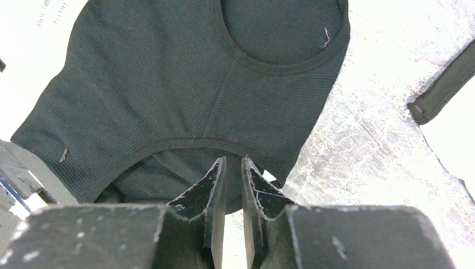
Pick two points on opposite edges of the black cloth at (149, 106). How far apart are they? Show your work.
True span ≈ 23.2 cm
Endpoints: (35, 106), (323, 106)
Span in pixels = 323 - 35 = 288 px
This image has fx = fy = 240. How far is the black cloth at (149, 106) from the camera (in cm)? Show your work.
Depth = focal length * true span / span in pixels = 240 * 23.2 / 288 = 19.3 cm
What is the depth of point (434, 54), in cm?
19.3
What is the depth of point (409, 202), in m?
0.20
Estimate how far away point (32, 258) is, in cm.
3.0
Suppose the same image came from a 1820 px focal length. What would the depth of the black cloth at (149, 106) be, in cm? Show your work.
Depth = focal length * true span / span in pixels = 1820 * 23.2 / 288 = 146.6 cm
